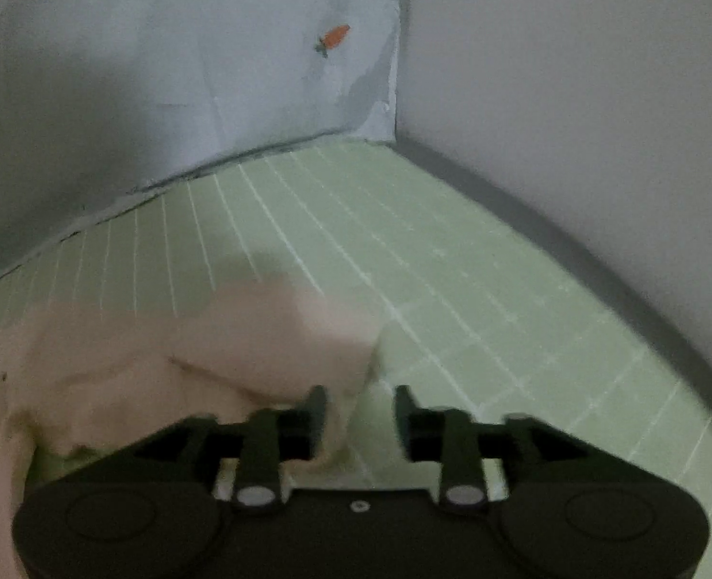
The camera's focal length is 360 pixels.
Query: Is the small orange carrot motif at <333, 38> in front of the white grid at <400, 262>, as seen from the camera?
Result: no
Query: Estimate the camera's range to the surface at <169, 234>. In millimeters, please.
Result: 329 mm
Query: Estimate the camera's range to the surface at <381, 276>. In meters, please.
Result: 0.286 m
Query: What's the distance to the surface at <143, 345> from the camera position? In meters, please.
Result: 0.226 m
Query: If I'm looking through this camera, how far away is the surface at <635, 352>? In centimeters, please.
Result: 22.8 cm
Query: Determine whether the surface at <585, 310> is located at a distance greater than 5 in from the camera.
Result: yes
